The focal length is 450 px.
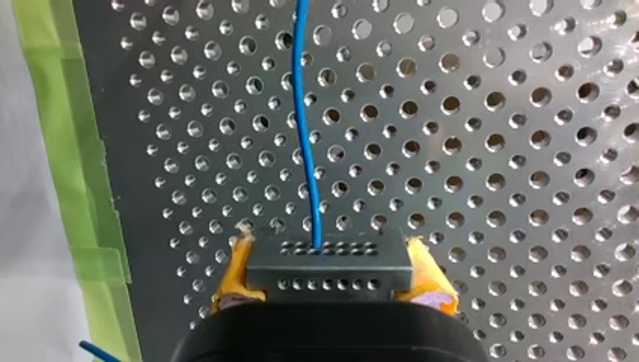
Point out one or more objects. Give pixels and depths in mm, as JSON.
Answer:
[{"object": "connector", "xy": [327, 264], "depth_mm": 109}]

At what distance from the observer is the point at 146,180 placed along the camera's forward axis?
0.909ft

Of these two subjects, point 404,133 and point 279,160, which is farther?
point 279,160

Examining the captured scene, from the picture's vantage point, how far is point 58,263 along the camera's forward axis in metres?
0.317

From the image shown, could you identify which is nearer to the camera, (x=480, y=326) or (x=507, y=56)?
(x=507, y=56)

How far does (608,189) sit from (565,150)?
28 millimetres

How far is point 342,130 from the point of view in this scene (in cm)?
23.9

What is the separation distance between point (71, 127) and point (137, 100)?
0.051 m

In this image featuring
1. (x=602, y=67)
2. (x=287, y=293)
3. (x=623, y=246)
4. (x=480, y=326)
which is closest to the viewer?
(x=287, y=293)

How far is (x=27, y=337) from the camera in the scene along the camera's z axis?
35.2 centimetres

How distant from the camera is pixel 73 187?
0.956ft

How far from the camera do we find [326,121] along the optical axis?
241mm

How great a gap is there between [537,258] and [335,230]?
0.108m

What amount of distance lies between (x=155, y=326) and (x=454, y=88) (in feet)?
0.807

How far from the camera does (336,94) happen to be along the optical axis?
23.4 cm

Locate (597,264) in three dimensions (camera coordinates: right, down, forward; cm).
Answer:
(14.0, 3.6, 23.2)

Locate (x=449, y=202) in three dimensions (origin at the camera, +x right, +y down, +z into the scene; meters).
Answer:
(0.068, 0.005, 0.239)

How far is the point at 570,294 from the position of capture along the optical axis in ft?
0.787
